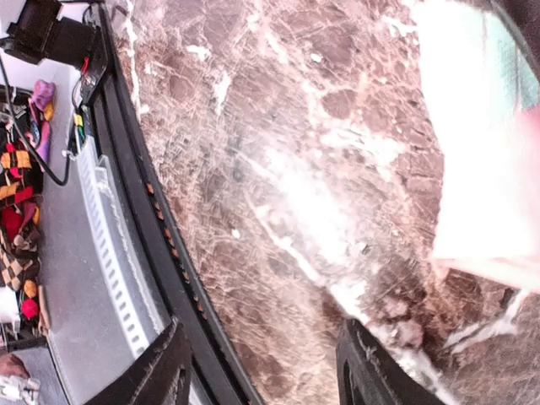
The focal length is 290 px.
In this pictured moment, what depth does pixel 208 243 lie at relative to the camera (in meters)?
0.173

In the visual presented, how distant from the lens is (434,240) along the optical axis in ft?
0.338

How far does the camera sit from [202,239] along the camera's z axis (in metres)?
0.176

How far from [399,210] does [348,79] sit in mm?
66

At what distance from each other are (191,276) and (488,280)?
0.166m

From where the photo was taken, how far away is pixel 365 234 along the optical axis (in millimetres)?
120

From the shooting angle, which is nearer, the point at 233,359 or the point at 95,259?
the point at 233,359

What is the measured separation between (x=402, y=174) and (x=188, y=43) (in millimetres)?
184

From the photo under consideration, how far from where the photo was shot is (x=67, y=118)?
0.358m

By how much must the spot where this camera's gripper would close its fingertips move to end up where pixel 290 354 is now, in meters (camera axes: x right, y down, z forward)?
(0.015, 0.028, 0.044)

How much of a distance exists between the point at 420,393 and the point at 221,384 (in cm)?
14.7

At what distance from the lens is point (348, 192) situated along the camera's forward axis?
0.125 metres

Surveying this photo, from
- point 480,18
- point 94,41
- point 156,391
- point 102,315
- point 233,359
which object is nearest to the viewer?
point 156,391

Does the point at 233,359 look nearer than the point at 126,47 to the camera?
Yes

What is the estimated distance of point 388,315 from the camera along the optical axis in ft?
0.365

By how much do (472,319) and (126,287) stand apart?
0.805 feet

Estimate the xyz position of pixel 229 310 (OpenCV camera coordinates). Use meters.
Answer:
(-0.019, 0.064, 0.162)

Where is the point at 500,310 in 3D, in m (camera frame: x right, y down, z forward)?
(0.096, 0.044, 0.083)

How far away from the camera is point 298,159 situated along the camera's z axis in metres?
0.141

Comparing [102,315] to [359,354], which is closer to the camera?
[359,354]

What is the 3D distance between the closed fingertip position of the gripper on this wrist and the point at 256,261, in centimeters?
6.2

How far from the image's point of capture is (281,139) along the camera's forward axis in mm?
147

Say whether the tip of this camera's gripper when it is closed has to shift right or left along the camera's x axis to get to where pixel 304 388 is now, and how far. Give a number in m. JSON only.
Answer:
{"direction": "right", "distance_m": 0.022}

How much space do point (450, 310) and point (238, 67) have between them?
172 millimetres

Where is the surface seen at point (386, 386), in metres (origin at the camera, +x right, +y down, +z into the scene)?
(0.032, 0.048, 0.060)

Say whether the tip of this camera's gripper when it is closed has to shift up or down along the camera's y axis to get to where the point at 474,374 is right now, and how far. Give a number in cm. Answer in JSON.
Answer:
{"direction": "down", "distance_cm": 2.2}

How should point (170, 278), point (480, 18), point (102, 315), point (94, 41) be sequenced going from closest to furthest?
point (480, 18) → point (170, 278) → point (102, 315) → point (94, 41)
